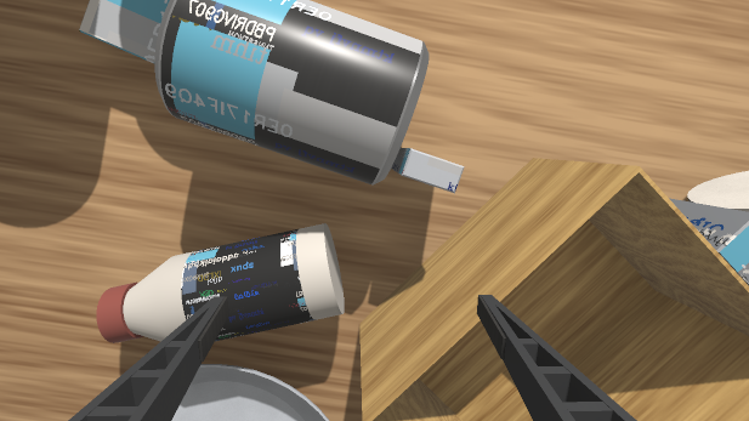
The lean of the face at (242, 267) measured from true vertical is 50 deg.
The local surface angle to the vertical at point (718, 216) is 0 deg.
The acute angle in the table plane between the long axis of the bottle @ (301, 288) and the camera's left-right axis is 12 deg.
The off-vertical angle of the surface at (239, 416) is 90 deg.
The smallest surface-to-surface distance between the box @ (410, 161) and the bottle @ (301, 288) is 4.8 cm.
